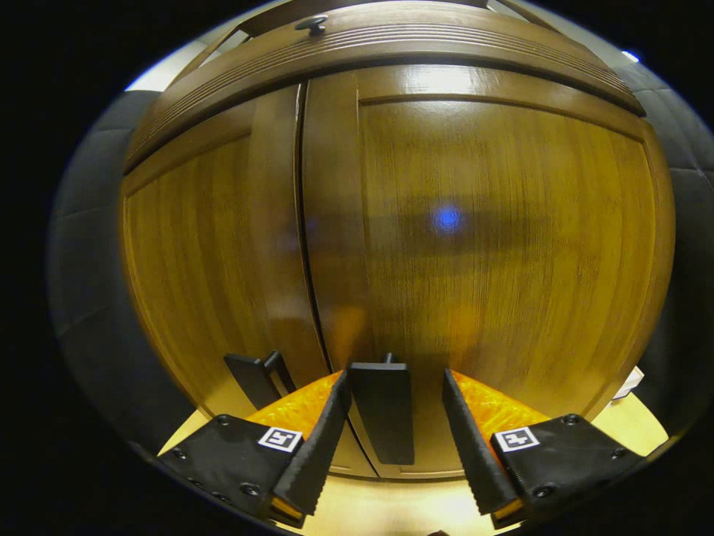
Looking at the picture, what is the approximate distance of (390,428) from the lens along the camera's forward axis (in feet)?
0.433

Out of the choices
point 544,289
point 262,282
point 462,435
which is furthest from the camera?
point 262,282

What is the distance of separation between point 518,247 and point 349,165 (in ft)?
0.337

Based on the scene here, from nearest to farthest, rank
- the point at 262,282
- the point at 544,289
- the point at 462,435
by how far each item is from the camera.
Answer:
1. the point at 462,435
2. the point at 544,289
3. the point at 262,282

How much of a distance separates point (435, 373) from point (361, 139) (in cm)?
16.6

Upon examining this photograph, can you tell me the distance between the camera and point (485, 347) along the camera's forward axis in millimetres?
124

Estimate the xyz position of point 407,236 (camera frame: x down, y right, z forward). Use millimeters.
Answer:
(-18, 25, 117)

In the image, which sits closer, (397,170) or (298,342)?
(397,170)

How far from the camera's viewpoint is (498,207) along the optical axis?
0.340ft

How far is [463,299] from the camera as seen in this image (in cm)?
11.9

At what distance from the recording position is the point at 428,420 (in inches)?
6.01

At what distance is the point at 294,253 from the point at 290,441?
10.6 cm

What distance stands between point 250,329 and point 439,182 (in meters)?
0.166

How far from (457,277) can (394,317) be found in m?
0.044

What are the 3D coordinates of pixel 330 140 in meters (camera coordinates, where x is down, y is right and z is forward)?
(-0.076, -0.017, 0.109)

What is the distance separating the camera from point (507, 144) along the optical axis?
92 millimetres

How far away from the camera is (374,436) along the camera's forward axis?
0.140 metres

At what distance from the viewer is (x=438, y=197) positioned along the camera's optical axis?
110 mm

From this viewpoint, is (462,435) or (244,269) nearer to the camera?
(462,435)

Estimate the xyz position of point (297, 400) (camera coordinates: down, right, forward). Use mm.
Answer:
(76, -34, 102)

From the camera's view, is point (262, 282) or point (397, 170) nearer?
point (397, 170)

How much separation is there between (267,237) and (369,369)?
4.10 inches

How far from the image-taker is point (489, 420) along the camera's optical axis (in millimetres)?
69
